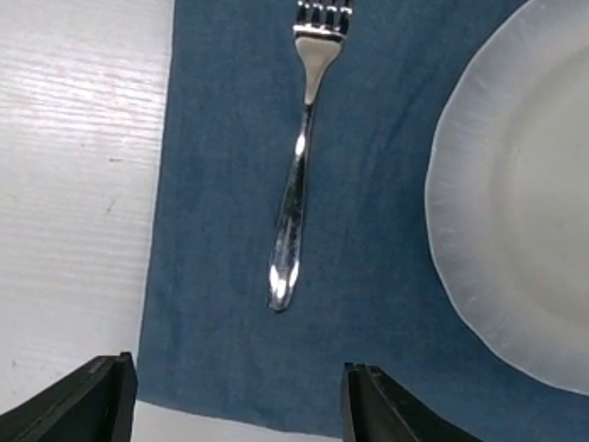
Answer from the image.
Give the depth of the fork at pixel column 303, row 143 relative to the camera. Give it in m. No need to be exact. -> 0.35 m
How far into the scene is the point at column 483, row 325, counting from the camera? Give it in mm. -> 332 mm
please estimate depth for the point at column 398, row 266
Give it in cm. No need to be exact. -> 36 cm
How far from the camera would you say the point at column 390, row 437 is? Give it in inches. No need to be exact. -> 4 in
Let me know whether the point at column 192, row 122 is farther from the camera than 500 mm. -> no
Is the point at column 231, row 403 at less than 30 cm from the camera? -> no
